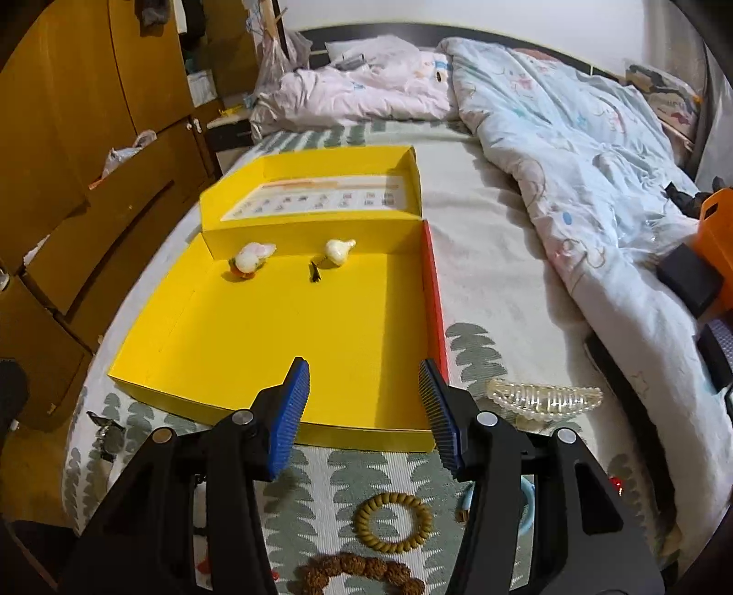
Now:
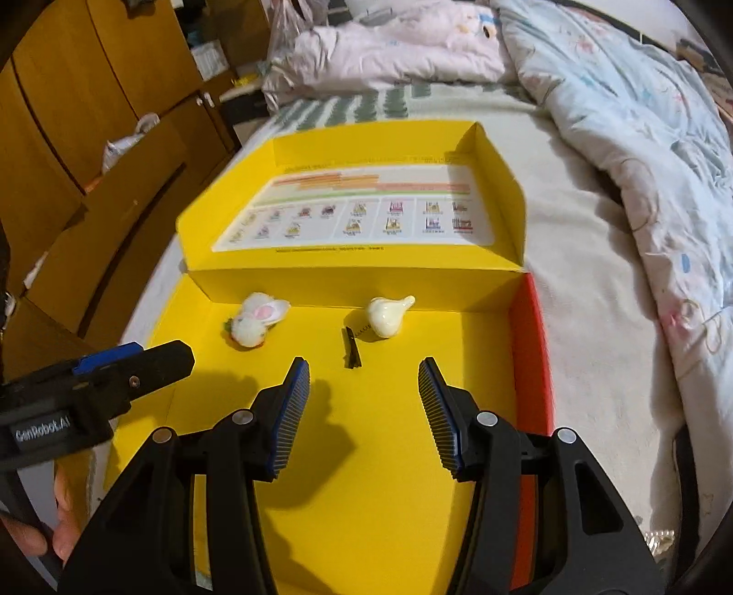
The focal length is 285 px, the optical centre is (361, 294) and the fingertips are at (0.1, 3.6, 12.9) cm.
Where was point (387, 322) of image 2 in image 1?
[337, 251]
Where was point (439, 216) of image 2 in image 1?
[374, 198]
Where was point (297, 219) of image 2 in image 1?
[282, 203]
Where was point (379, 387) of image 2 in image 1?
[332, 291]
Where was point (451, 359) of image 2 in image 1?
[378, 276]
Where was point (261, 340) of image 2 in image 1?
[254, 269]
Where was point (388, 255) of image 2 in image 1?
[340, 215]
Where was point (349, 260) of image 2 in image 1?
[315, 218]
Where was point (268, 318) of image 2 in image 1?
[261, 254]
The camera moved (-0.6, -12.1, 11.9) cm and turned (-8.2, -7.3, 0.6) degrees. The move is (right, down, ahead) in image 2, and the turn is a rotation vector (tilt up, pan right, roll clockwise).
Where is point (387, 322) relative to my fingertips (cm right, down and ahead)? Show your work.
Match in image 1: (337, 251)
Lens distortion: small
Without the rotation = (337, 251) rotated by (8.2, 7.3, -0.6) degrees = (373, 208)
Shift in y = 208 − 322 = -114 px
Pixels from centre = 208 − 294 = -86 px
Depth = (focal length × move down − pixels from centre × move ahead) ÷ shift = (285 × (-12.1) − (-86) × 11.9) ÷ (-114) = (-3448.5 − (-1023.4)) ÷ (-114) = -2425.1 ÷ (-114) = 21.3 cm
Right of the camera = (x − centre x) × depth ÷ focal length = (387 − 361) × 21.3 ÷ 285 = 1.9 cm
Down from the camera = (y − centre y) × depth ÷ focal length = (322 − 294) × 21.3 ÷ 285 = 2.1 cm
Offset = (right, down, depth) − fingertips = (1.9, 2.1, 21.3) − (0.1, 3.6, 12.9) = (1.8, -1.5, 8.4) cm
Would closing now pinch that exact spot? no
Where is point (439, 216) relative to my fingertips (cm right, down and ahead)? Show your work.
Match in image 1: (374, 198)
Lens distortion: small
Without the rotation = (374, 198) rotated by (8.2, 7.3, -0.6) degrees = (412, 148)
Shift in y = 148 − 216 = -68 px
Pixels from centre = 148 − 294 = -146 px
Depth = (focal length × move down − pixels from centre × move ahead) ÷ shift = (285 × (-12.1) − (-146) × 11.9) ÷ (-68) = (-3448.5 − (-1737.4)) ÷ (-68) = -1711.1 ÷ (-68) = 25.2 cm
Right of the camera ≈ 7.2 cm
Down from the camera ≈ -7.3 cm
Offset = (right, down, depth) − fingertips = (7.2, -7.3, 25.2) − (0.1, 3.6, 12.9) = (7.1, -10.9, 12.3) cm
Would closing now pinch that exact spot? no
